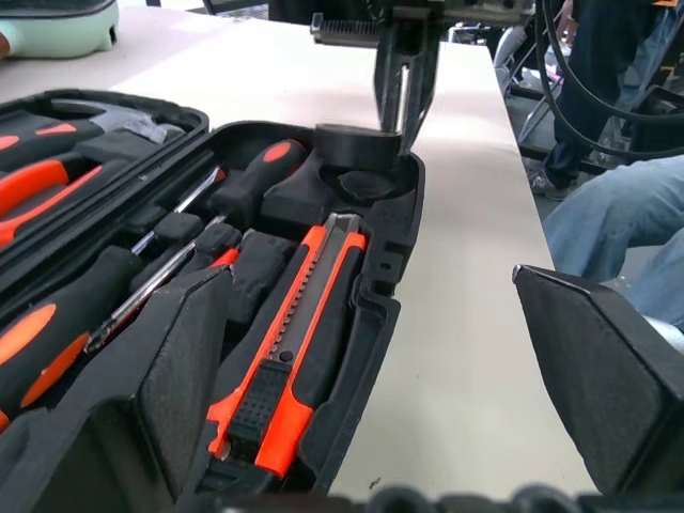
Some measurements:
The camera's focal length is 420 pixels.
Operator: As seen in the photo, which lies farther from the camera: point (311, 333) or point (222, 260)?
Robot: point (222, 260)
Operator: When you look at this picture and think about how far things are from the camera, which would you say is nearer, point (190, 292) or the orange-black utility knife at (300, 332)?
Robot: point (190, 292)
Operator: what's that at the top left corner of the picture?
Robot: it's part of a pale green object with a dark top edge and a brown bit on its left side.
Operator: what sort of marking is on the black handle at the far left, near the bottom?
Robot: it has bright orange oval patches on the black.
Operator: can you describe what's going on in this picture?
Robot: an open black case of orange and black hand tools sits on a pale table, with dark gripper fingers reaching in from both sides. another robotic gripper hangs over the far end of the case. in the background on the right you can see people's legs in jeans.
